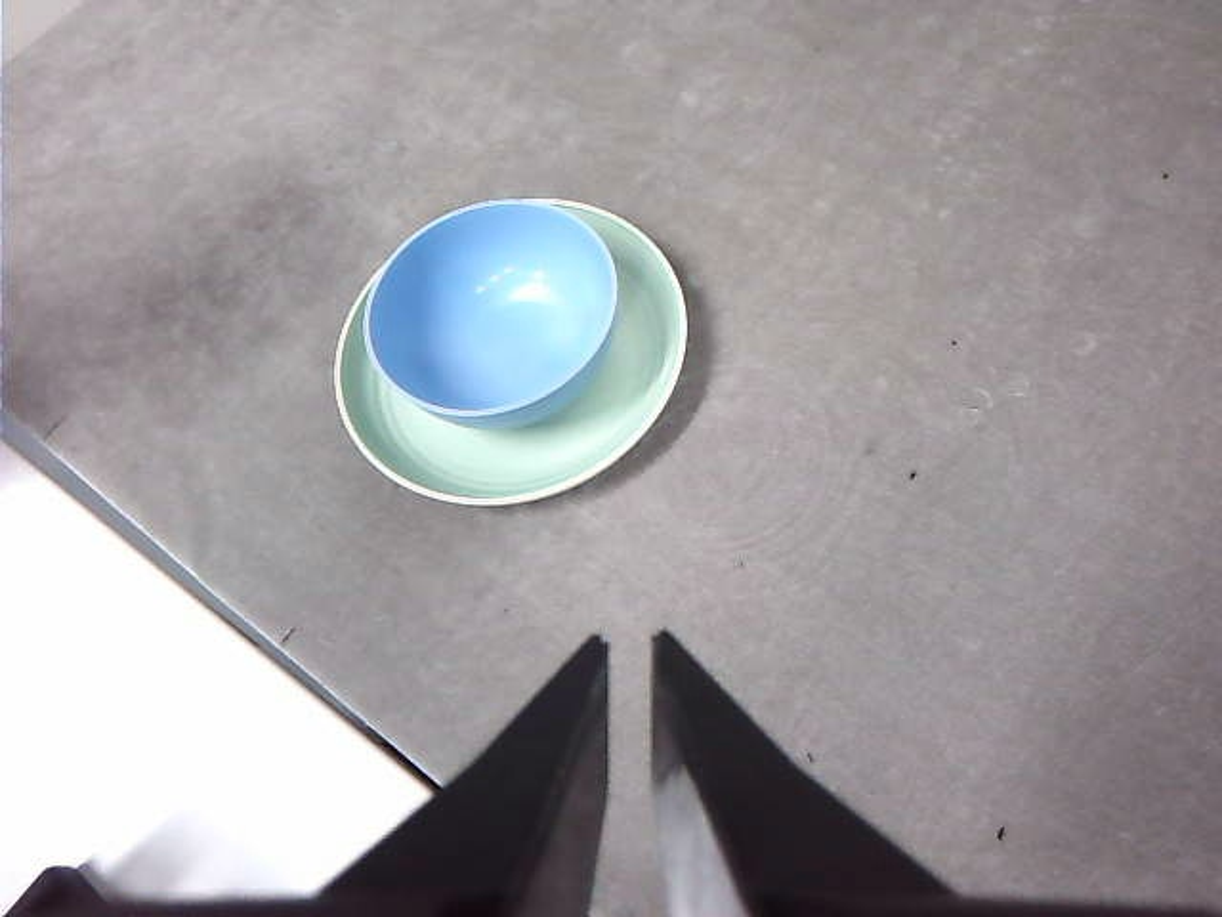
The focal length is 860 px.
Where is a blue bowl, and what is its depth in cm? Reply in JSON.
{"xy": [489, 314], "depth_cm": 49.7}
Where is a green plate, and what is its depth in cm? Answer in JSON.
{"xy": [451, 463], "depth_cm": 46.9}
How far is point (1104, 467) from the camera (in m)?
0.422
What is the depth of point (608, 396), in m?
0.466
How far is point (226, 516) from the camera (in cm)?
48.1
